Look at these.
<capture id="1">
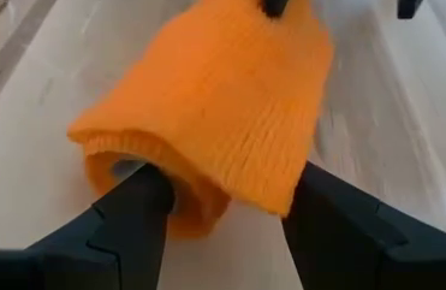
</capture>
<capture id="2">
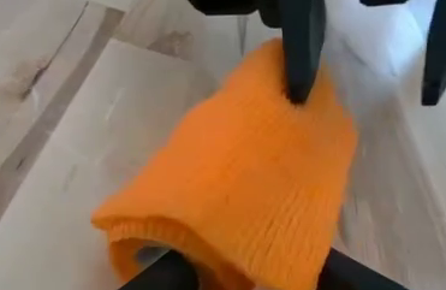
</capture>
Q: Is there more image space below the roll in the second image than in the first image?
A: no
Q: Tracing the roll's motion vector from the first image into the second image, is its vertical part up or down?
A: down
